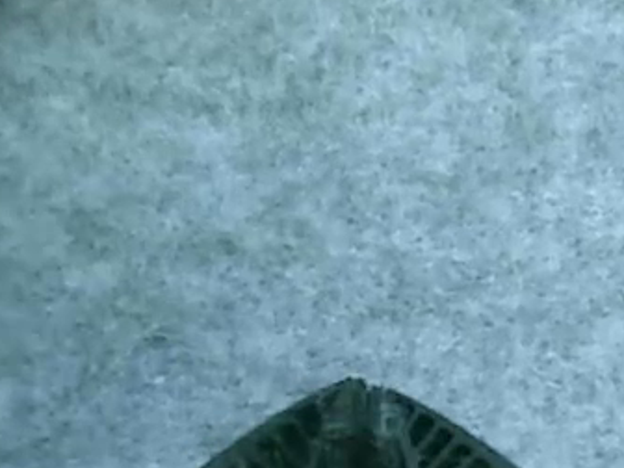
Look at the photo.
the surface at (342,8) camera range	143 mm
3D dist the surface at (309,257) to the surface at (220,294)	15 mm
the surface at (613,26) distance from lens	141 mm
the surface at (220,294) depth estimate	137 mm
